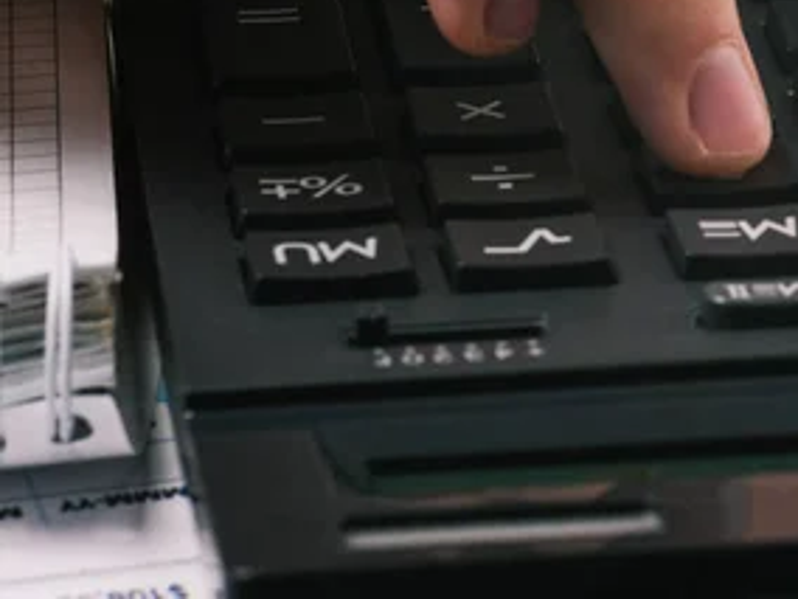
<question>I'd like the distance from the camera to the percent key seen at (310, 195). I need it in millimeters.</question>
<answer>approx. 467 millimeters</answer>
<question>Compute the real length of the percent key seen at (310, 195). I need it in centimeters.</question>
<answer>approx. 1.9 centimeters</answer>
